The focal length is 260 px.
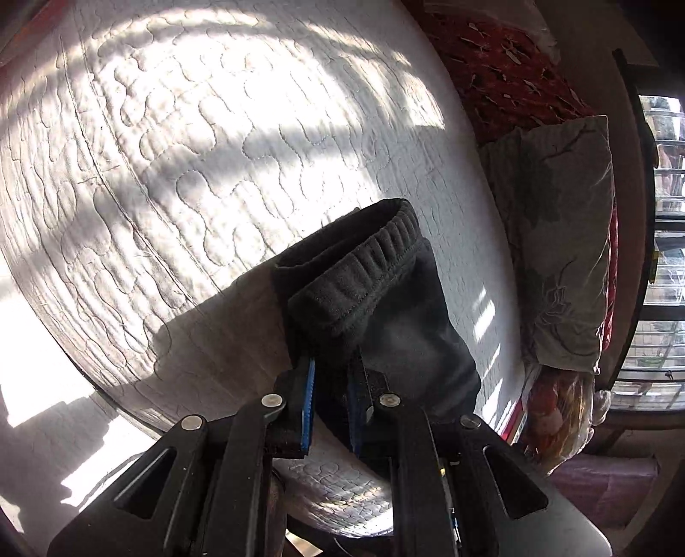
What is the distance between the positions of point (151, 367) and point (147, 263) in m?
0.057

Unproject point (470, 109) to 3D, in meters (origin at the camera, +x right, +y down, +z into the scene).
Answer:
(0.279, -0.338, 0.386)

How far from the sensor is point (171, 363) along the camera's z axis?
4.83 inches

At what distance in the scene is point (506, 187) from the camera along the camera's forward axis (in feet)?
1.222

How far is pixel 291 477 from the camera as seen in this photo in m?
0.199

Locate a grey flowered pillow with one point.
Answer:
[564,239]

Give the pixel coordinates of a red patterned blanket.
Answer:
(505,72)

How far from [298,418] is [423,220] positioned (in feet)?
0.676

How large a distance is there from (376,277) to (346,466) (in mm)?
193

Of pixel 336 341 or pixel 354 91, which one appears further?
pixel 354 91

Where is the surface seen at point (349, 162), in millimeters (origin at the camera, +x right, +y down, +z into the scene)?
(13, -81, 168)

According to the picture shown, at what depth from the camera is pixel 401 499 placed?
0.039 metres

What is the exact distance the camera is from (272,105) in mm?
128

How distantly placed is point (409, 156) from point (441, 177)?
0.201ft

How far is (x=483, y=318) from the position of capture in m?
0.329

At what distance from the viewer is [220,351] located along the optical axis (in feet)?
0.445

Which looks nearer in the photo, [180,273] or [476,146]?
[180,273]

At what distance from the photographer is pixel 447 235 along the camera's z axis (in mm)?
255

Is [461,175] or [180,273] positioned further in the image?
[461,175]

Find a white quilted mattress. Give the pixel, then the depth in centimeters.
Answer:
(192, 150), 10.9 centimeters

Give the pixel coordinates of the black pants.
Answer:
(385, 300)
